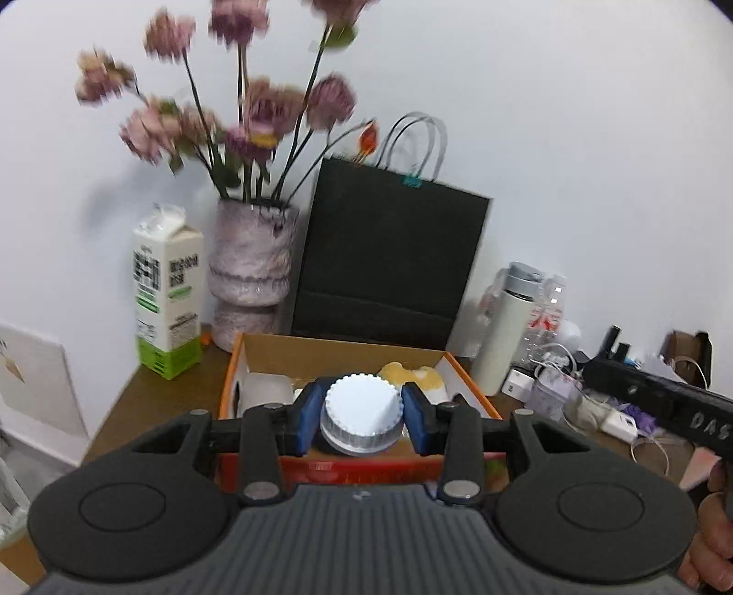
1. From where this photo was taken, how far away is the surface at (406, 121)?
0.513 m
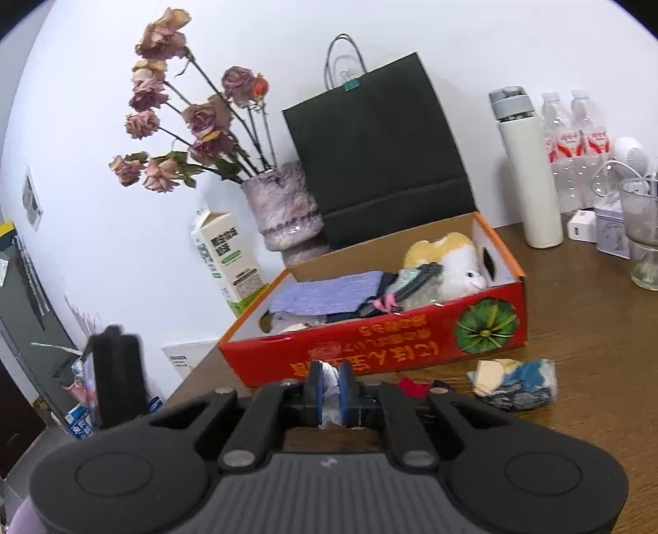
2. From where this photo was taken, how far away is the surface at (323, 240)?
0.568 m
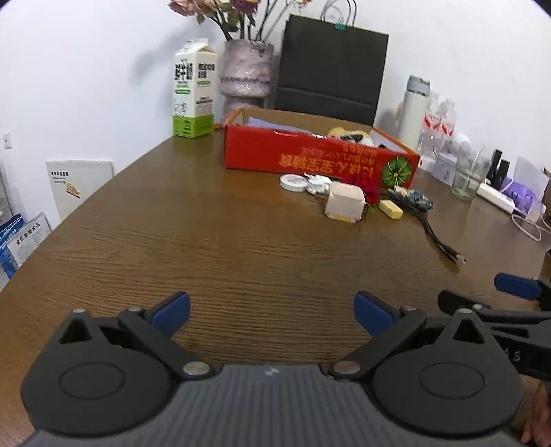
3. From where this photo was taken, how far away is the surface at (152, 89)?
0.647 m
